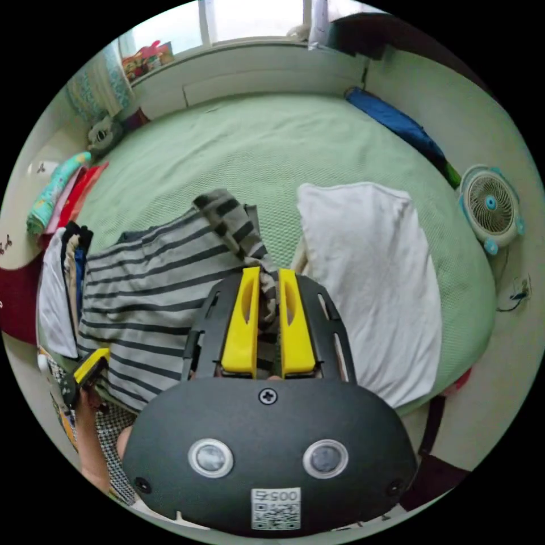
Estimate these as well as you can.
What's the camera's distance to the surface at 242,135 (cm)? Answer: 35.4 centimetres
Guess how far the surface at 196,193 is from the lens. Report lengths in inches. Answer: 10.8 inches
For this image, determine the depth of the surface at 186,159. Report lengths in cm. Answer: 32.2 centimetres
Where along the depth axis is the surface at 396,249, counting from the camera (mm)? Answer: 177 millimetres
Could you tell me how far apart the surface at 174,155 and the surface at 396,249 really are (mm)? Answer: 578 millimetres
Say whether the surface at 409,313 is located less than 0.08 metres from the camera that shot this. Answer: No
